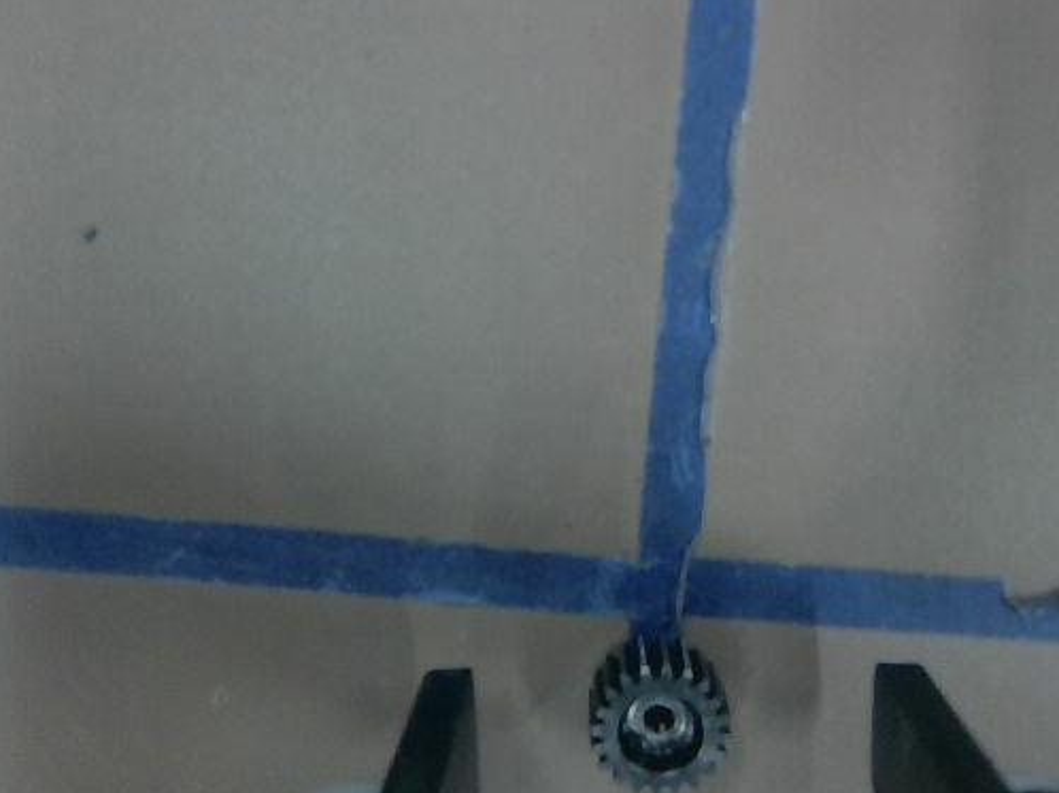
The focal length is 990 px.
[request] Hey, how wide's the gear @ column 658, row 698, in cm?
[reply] roughly 2.1 centimeters
